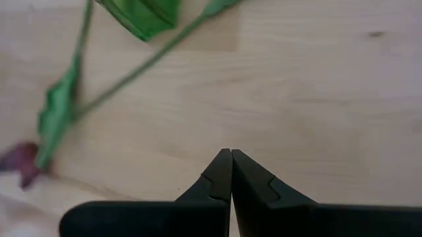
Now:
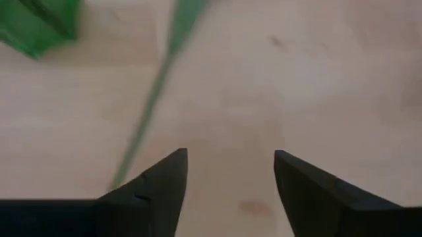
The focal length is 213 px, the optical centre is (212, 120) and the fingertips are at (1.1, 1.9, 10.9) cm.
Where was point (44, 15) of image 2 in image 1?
[154, 9]
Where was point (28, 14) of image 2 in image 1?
[143, 8]
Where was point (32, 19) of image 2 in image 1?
[146, 12]
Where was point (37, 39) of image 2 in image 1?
[148, 27]
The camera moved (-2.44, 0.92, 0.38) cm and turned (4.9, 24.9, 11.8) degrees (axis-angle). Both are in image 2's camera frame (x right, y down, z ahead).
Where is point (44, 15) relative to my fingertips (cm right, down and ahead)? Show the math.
In image 1: (154, 9)
Lens distortion: small
Corrected for the turn = (154, 9) rotated by (-4.9, -24.9, -11.8) degrees = (11, 32)
Disparity in x = 11 - 44 = -33 px
Pixels from centre = 11 - 212 = -201 px
Depth = (focal length × move right - pixels from centre × move ahead) / disparity = (213 × (-2.44) - (-201) × 0.38) / (-33) = (-519.72 - (-76.38)) / (-33) = -443.34 / (-33) = 13.4 cm
Right of the camera ≈ -10.7 cm
Down from the camera ≈ -6.7 cm
Offset = (right, down, depth) - fingertips = (-10.7, -6.7, 13.4) - (1.1, 1.9, 10.9) = (-11.8, -8.6, 2.5) cm
Between the fingers? no
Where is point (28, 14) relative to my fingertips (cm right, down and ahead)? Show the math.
In image 1: (143, 8)
Lens distortion: small
Corrected for the turn = (143, 8) rotated by (-4.9, -24.9, -11.8) degrees = (-7, 31)
Disparity in x = -7 - 28 = -35 px
Pixels from centre = -7 - 212 = -219 px
Depth = (focal length × move right - pixels from centre × move ahead) / disparity = (213 × (-2.44) - (-219) × 0.38) / (-35) = (-519.72 - (-83.22)) / (-35) = -436.5 / (-35) = 12.5 cm
Right of the camera = (x - centre x) × depth / focal length = (28 - 212) × 12.5 / 213 = -10.8 cm
Down from the camera = (y - centre y) × depth / focal length = (14 - 120) × 12.5 / 213 = -6.2 cm
Offset = (right, down, depth) - fingertips = (-10.8, -6.2, 12.5) - (1.1, 1.9, 10.9) = (-11.9, -8.1, 1.6) cm
Between the fingers? no
